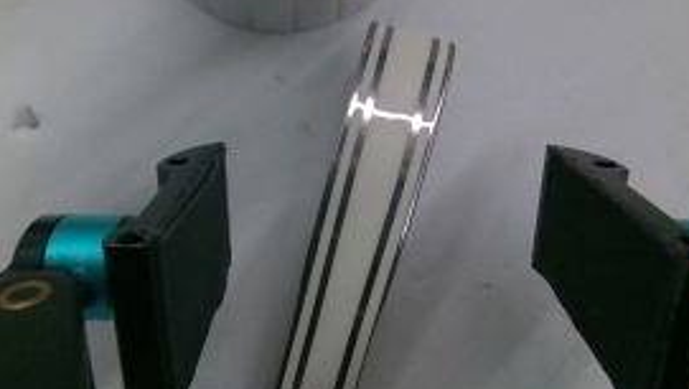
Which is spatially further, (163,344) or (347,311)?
(347,311)

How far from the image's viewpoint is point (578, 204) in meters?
0.08

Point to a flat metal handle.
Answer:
[377, 222]

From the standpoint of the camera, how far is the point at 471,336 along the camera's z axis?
11.0 cm

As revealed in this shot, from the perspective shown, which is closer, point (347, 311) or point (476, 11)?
point (347, 311)

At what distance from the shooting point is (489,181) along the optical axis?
0.387 ft

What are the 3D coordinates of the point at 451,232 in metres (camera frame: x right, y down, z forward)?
(0.022, 0.008, 0.115)

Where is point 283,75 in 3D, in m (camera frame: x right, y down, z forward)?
(-0.014, -0.027, 0.120)

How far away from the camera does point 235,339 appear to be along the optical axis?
107mm

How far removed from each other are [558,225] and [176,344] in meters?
0.06

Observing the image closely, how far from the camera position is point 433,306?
0.365 ft

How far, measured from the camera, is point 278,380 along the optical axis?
0.10m

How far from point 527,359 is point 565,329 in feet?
0.03

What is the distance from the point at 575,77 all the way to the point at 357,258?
68mm

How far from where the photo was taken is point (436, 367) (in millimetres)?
108

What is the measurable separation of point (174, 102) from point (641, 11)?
0.368 ft

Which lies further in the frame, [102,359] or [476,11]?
[476,11]

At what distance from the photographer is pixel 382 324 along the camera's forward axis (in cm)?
11.0
